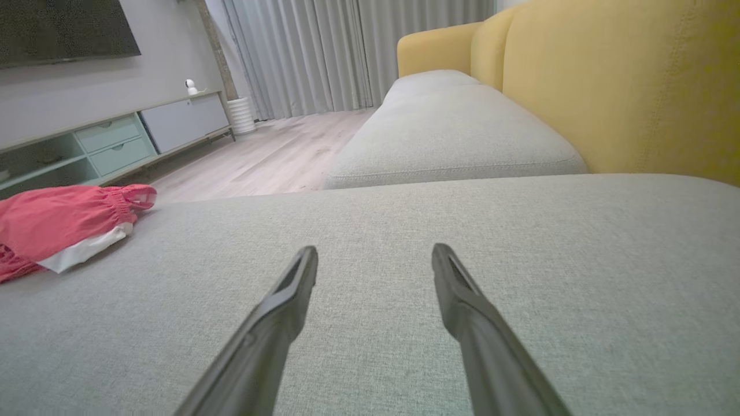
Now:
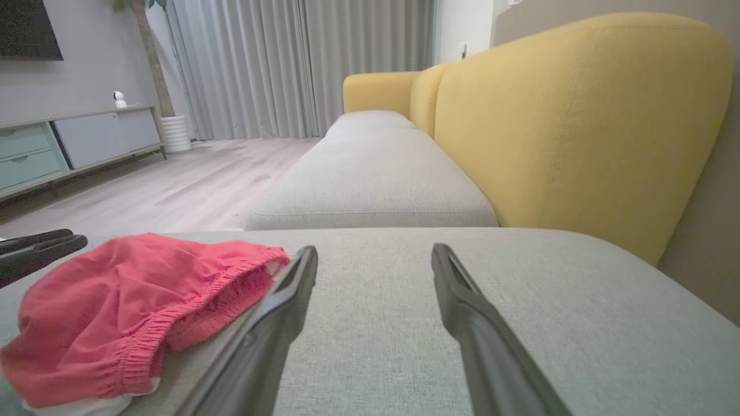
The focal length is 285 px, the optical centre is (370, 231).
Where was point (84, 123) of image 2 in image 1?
[165, 111]
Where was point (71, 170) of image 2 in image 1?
[159, 154]
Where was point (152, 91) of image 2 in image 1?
[218, 76]
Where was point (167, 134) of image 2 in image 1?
[234, 117]
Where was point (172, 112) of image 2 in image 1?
[236, 95]
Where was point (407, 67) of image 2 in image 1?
[465, 22]
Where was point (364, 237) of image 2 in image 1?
[449, 187]
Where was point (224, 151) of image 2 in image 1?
[284, 128]
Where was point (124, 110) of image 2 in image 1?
[196, 96]
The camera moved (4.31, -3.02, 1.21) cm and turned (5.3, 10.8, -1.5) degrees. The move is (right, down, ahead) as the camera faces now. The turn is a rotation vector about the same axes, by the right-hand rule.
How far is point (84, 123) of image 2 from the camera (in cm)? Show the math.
In image 1: (165, 111)
Lens distortion: too large to triangulate
Depth by eye ~ 186.9 cm
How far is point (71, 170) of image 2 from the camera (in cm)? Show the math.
In image 1: (159, 154)
Lens distortion: too large to triangulate
Depth by eye ~ 181.2 cm
